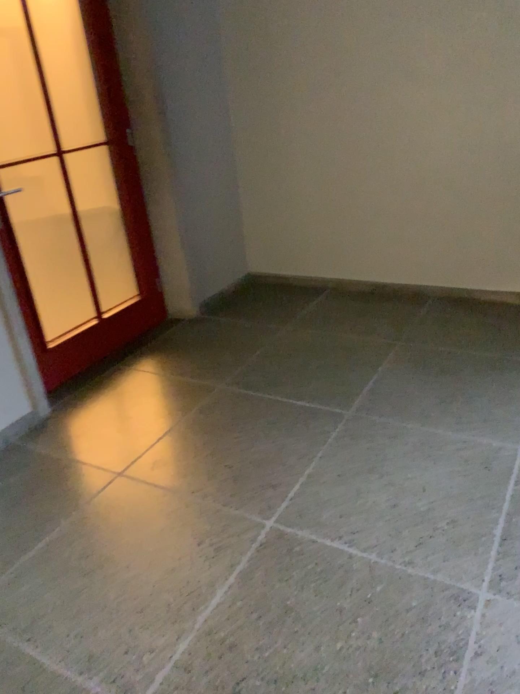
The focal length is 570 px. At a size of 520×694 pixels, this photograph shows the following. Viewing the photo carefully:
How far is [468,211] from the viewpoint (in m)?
3.22

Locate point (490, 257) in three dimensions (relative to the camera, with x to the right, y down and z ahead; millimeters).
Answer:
(1323, -468, 3266)

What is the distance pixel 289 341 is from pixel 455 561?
1.67m

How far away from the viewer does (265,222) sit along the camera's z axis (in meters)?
3.91

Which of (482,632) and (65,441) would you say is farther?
(65,441)

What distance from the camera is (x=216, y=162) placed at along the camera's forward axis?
12.3 feet

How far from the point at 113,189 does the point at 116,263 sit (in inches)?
16.0

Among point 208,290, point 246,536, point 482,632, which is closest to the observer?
point 482,632

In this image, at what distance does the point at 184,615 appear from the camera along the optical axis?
161 cm

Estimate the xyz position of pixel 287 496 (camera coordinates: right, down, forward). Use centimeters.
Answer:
(10, 55, 202)

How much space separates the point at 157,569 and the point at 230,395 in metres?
1.04

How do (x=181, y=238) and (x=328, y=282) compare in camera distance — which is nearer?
(x=181, y=238)

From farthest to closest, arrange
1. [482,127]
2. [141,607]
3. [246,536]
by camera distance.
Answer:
[482,127] > [246,536] > [141,607]

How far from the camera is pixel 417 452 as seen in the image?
7.14 ft

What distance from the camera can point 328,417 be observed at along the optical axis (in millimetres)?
2457

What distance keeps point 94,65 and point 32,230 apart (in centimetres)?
95

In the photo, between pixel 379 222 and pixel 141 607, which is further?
pixel 379 222

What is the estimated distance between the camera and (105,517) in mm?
2002

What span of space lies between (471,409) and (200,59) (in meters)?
2.56

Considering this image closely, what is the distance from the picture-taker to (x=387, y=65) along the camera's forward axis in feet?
10.3

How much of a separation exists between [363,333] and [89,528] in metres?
1.81

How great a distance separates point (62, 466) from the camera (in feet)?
7.57

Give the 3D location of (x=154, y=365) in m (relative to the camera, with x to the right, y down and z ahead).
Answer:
(-0.56, 0.14, 3.05)
